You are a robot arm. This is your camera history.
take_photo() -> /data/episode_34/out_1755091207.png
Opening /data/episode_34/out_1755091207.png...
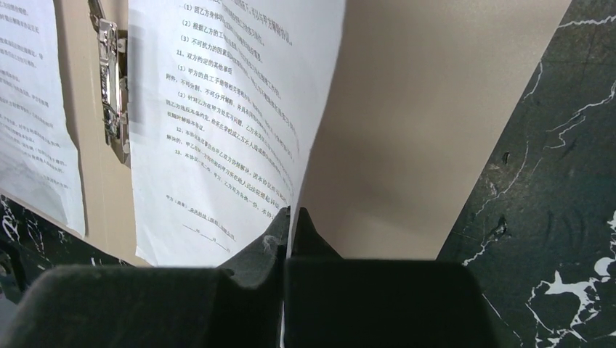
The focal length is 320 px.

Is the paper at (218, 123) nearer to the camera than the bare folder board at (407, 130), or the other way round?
the bare folder board
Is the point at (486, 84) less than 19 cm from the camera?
yes
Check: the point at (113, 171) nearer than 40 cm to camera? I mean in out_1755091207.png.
yes
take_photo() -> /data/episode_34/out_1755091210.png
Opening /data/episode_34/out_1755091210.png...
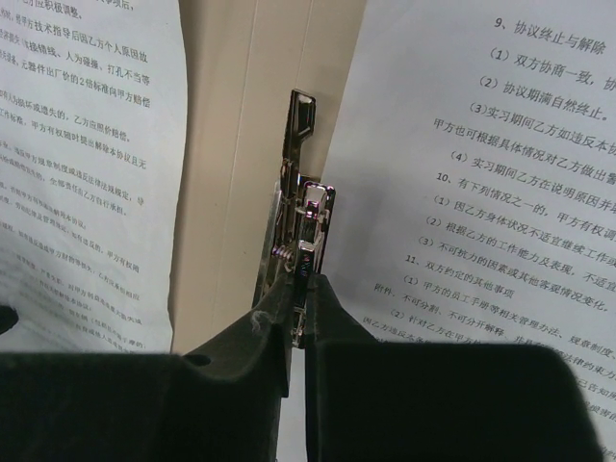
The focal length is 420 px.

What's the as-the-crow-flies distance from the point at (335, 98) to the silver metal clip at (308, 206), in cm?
about 4 cm
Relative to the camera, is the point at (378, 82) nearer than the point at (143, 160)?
yes
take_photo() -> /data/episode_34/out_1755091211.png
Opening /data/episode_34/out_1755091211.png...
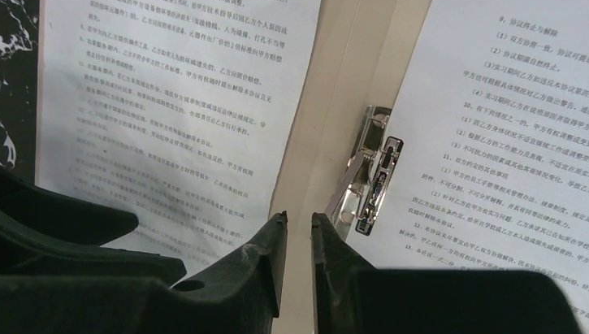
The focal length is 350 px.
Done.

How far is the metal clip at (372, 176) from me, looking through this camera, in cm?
about 23 cm
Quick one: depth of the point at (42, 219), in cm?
about 25 cm
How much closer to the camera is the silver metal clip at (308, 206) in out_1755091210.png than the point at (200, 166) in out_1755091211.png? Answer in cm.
11 cm
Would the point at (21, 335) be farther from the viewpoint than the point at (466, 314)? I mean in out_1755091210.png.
yes
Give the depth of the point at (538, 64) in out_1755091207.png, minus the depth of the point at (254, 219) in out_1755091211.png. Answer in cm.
-14 cm
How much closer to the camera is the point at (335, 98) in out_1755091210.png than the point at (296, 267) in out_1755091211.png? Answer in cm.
12 cm
